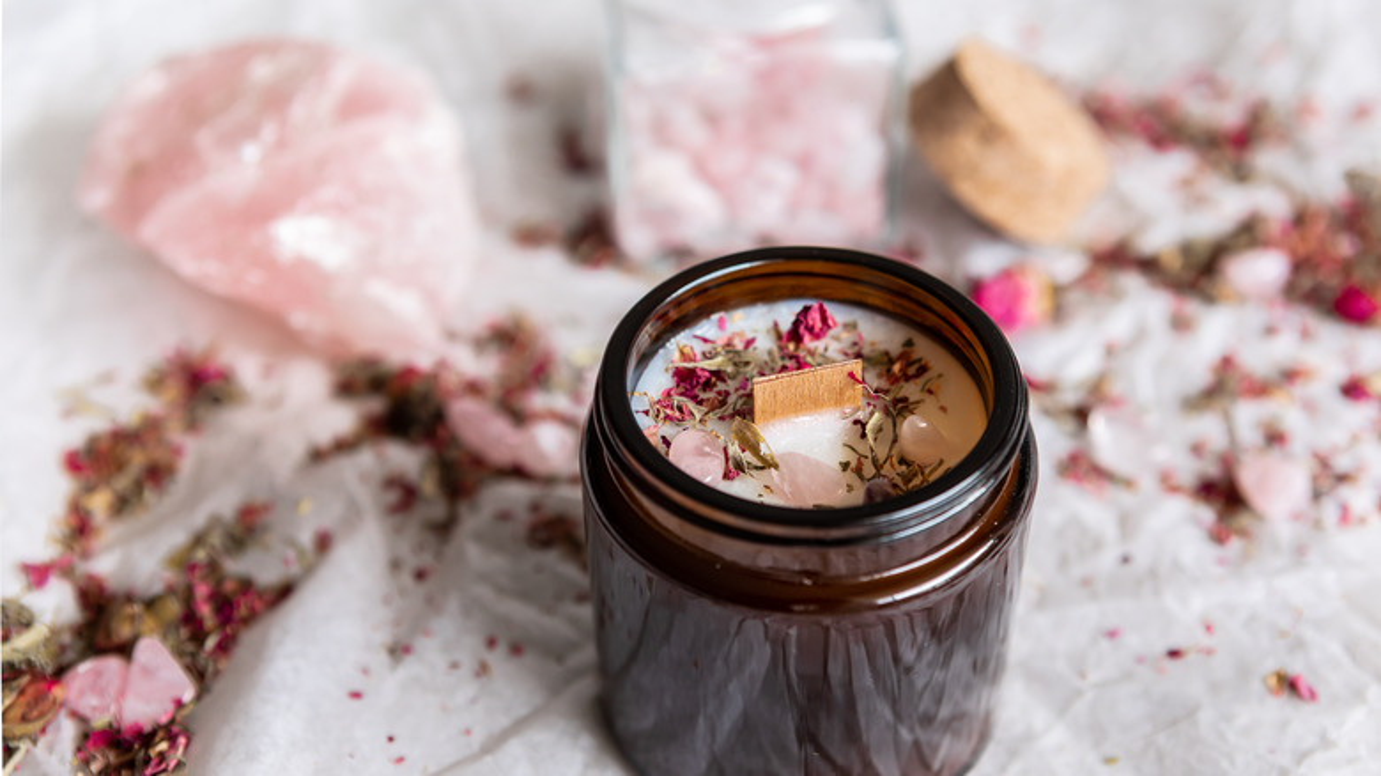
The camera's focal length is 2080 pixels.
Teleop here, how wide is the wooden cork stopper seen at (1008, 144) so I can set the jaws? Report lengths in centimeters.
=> 4.4 cm
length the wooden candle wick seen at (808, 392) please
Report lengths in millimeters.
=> 17 mm
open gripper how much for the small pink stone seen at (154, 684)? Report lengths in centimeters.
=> 1.2 cm
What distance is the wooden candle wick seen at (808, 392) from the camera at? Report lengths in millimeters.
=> 326 mm
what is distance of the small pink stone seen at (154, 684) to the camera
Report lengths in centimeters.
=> 36.2 cm
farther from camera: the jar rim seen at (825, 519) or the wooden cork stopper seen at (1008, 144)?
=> the wooden cork stopper
